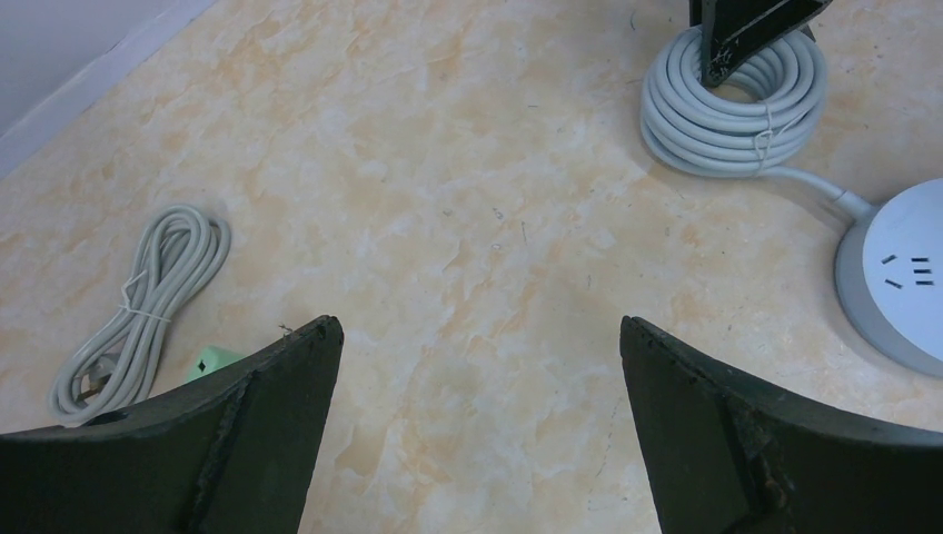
**Sweeping a vertical line from the image's left edge toward its right, would it reach the round white socket hub located at (889, 260) before the green plug located at (214, 355)?
Options: no | yes**
no

**In standard image coordinates, where y grows downward, which of the green plug located at (214, 355) or the round white socket hub located at (889, 260) has the larger y value?
Options: the round white socket hub | the green plug**
the green plug

**If a vertical line through the gripper splits the frame and I delete the piece holding the green plug located at (214, 355), is it the right or left piece that gets deleted?
Options: left | right**
left

